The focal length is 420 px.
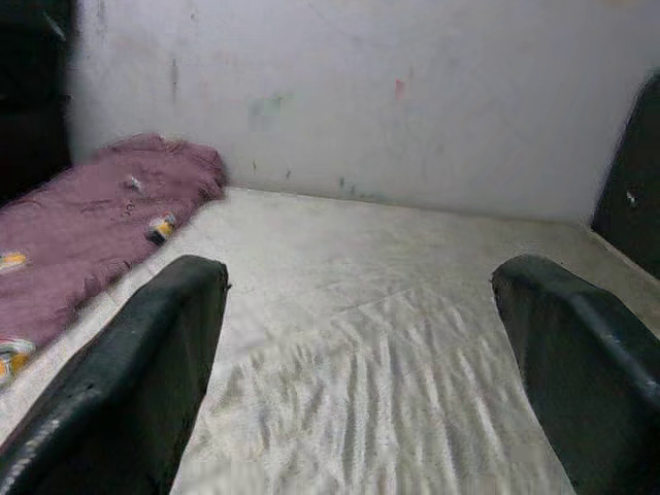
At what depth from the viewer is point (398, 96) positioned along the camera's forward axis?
4.273ft

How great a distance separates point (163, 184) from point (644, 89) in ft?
4.64

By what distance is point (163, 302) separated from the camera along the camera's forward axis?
0.07 m

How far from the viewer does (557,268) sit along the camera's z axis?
0.09 meters

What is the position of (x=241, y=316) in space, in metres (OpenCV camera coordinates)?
(-0.167, 0.139, 0.780)

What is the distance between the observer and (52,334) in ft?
2.25

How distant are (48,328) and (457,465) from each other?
2.172ft

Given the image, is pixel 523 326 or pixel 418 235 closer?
pixel 523 326

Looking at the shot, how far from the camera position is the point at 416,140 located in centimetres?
134.8

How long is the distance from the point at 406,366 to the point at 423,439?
0.14 metres

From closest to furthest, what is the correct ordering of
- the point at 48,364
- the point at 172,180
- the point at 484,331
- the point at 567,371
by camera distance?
the point at 567,371 → the point at 48,364 → the point at 484,331 → the point at 172,180

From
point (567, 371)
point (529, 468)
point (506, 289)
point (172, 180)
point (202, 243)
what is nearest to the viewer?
point (567, 371)

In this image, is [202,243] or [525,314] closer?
[525,314]

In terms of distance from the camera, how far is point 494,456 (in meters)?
0.55

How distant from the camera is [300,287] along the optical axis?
0.89 m

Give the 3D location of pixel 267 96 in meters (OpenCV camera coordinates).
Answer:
(-0.205, -0.464, 1.340)

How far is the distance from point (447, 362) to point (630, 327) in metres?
0.69

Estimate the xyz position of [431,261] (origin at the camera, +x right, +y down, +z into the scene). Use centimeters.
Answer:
(25.3, 5.1, 106.0)

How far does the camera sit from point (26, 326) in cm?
67.6

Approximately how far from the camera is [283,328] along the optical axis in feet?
2.49

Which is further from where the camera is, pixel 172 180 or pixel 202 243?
pixel 172 180

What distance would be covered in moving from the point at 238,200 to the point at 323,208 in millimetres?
269

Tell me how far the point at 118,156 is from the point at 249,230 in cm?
54.7
